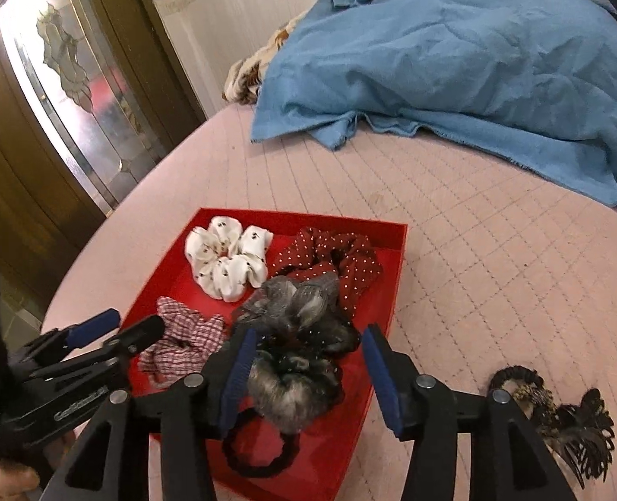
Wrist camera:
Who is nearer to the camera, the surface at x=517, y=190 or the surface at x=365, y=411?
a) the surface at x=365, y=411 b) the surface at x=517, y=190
a)

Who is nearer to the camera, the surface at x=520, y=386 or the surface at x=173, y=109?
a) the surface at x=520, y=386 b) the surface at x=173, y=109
a)

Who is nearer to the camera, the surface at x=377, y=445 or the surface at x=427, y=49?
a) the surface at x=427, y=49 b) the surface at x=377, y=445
b)

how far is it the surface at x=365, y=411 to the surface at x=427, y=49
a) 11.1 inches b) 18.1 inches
b)

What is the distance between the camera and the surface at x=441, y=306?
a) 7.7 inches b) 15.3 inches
a)

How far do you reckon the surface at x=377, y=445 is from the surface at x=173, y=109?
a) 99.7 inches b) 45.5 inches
b)

